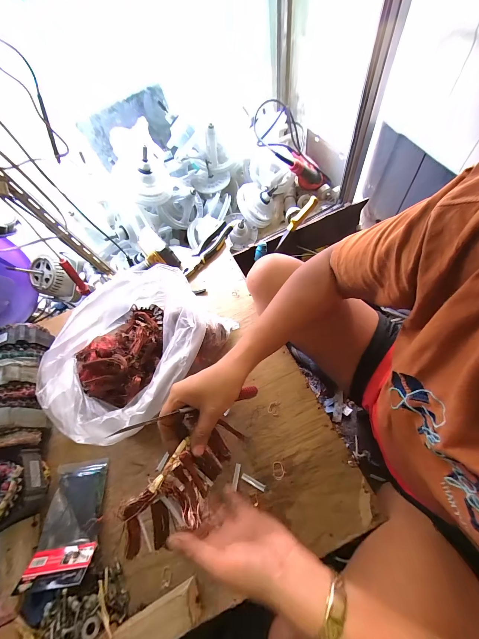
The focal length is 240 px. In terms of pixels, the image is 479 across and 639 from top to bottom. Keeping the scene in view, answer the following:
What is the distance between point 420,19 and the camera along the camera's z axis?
18.07 inches

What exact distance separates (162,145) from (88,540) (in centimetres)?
94.8

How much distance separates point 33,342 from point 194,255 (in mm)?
394

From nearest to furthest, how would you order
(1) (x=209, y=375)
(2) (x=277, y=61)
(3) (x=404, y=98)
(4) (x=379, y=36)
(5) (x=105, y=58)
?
(1) (x=209, y=375) → (4) (x=379, y=36) → (3) (x=404, y=98) → (5) (x=105, y=58) → (2) (x=277, y=61)

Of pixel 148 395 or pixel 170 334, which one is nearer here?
pixel 148 395

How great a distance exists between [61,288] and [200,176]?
549 mm

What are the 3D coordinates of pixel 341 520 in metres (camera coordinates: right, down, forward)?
(0.151, 0.299, 0.351)

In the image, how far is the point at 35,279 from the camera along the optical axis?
61.8 centimetres

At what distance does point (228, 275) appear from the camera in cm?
58.3

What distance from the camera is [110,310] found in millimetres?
428

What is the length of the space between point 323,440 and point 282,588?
0.22 metres

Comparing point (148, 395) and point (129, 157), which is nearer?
point (148, 395)

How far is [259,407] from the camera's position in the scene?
1.450 feet

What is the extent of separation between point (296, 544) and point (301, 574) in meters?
0.02

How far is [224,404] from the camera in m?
0.27

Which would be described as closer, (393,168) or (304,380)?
(304,380)

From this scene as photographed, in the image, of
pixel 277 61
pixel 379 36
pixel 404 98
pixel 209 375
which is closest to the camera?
pixel 209 375

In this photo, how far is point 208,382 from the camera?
10.84 inches

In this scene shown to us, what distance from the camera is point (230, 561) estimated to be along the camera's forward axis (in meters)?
0.22

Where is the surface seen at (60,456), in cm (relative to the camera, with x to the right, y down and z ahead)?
(-34.5, 26.5, 45.7)

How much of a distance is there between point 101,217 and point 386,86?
774 millimetres

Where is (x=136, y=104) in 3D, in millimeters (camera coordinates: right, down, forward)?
(-289, -604, 666)

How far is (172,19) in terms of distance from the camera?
0.44 metres
